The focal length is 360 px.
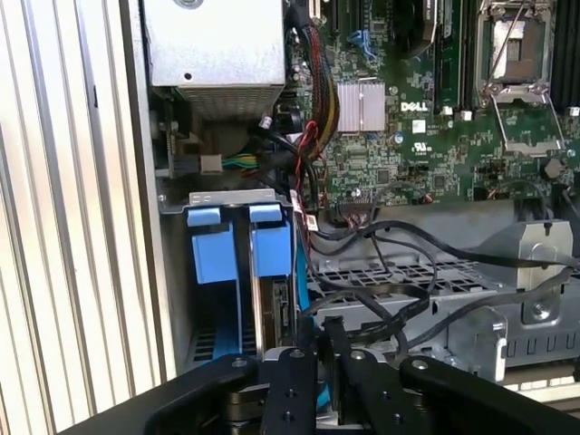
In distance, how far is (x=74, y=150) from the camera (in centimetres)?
30.6

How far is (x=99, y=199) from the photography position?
0.316 meters

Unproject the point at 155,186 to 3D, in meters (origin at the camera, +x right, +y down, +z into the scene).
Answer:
(-0.063, -0.017, 0.170)

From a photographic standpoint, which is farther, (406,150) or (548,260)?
(406,150)

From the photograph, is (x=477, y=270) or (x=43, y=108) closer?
(x=43, y=108)

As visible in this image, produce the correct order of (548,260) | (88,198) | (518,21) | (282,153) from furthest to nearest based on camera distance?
(518,21) → (88,198) → (548,260) → (282,153)

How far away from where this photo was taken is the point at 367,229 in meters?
0.340

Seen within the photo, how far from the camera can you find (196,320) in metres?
0.295

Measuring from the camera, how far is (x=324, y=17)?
0.307 m

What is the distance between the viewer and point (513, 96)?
340 mm

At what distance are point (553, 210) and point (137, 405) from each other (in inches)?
17.17

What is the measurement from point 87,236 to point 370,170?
10.42 inches

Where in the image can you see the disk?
(272, 312)

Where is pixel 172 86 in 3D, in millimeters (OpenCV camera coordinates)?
(-55, -63, 167)

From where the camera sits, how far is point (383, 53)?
322 millimetres

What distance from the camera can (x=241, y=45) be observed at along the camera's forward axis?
0.547 feet

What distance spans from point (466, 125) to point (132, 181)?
319 mm

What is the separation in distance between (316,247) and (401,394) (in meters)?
0.267
